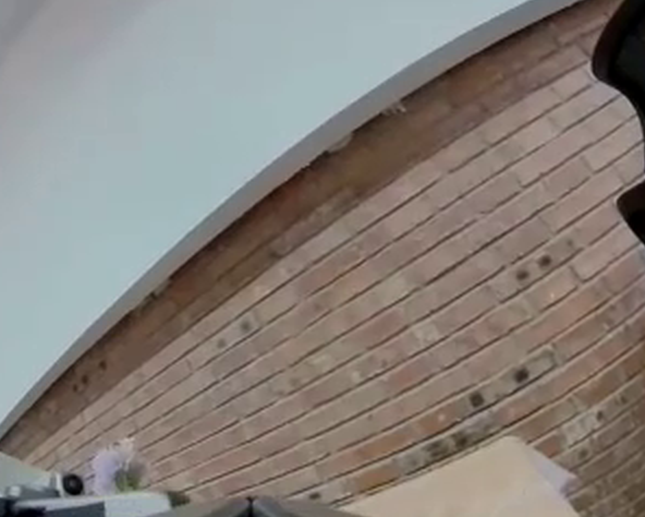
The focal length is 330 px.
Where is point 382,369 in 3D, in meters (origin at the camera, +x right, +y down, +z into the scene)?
(0.142, 0.246, 0.727)

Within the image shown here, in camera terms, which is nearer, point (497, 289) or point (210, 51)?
point (497, 289)

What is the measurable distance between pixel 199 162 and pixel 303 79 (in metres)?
0.303

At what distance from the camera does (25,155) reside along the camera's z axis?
958 mm

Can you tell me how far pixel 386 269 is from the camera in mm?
765

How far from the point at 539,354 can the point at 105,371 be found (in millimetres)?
1238

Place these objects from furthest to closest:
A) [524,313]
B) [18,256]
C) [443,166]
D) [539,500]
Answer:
[18,256], [443,166], [524,313], [539,500]

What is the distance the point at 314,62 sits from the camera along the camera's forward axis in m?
0.733

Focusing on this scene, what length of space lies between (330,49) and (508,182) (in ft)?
1.595

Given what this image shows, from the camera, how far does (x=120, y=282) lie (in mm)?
766

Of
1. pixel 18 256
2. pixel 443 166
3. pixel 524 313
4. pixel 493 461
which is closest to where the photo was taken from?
pixel 493 461

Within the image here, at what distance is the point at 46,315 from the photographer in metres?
0.826

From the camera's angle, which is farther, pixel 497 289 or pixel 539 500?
pixel 497 289

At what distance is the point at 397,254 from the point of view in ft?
2.515

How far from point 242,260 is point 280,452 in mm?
513

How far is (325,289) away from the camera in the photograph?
78.8 cm

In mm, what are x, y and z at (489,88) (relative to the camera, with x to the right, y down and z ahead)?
(409, -420, 782)

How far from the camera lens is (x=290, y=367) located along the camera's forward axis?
2.540ft

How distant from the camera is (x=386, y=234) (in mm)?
779

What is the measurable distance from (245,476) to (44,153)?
127.5 cm

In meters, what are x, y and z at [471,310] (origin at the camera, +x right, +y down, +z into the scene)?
(0.328, 0.103, 0.710)

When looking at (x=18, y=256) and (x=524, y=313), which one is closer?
(x=524, y=313)

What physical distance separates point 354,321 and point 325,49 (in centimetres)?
62.3
